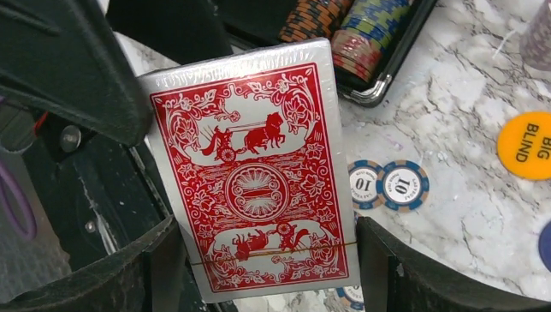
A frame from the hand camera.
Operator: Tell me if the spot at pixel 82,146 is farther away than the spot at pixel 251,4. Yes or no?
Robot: yes
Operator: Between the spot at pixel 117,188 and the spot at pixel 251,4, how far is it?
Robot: about 9.0 in
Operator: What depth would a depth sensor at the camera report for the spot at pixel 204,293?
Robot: about 5.4 in
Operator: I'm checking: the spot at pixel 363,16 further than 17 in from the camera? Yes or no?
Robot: no
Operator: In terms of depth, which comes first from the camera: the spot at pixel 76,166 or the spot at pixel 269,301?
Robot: the spot at pixel 269,301
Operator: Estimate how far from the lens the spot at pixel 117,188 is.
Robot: about 15.4 in
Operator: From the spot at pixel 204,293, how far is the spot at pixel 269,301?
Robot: about 7.5 in
